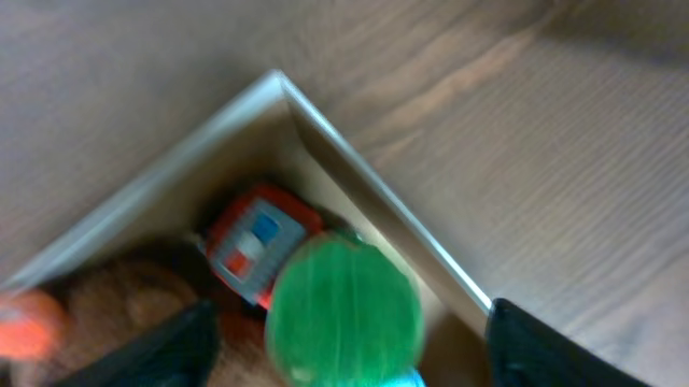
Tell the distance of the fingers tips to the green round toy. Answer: 1.8 cm
